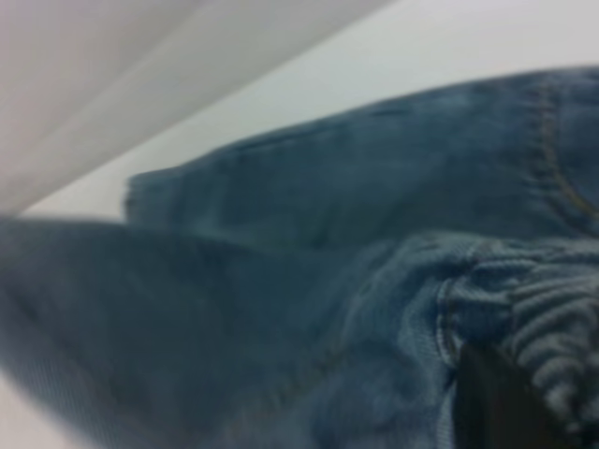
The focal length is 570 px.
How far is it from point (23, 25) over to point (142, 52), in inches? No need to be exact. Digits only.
4
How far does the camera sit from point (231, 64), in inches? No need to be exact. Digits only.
21
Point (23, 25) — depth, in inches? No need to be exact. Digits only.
19
